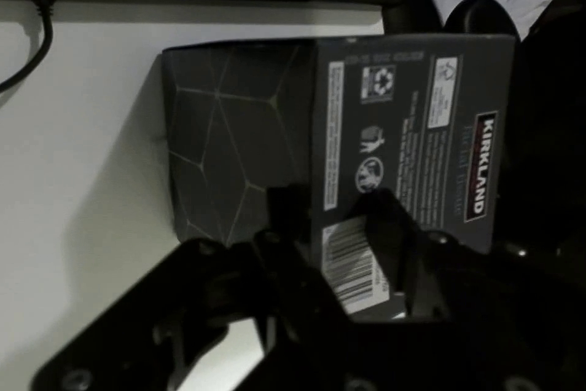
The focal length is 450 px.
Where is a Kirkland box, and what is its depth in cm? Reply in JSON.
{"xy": [312, 121], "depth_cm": 14.1}
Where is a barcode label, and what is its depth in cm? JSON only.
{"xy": [351, 267], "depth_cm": 16.5}
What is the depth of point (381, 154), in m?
0.159
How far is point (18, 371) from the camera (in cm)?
24.5
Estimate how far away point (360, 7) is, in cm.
30.3
